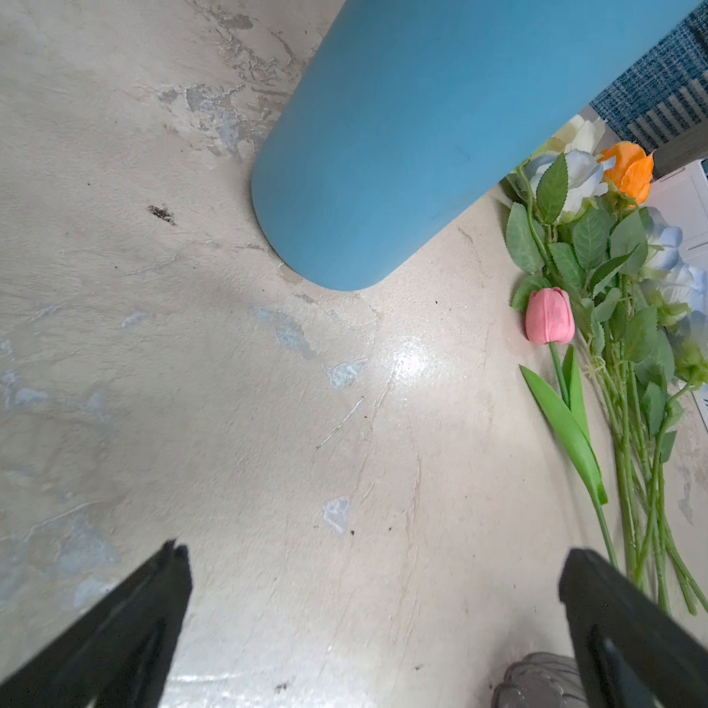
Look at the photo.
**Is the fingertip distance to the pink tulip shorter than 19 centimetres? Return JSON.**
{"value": false}

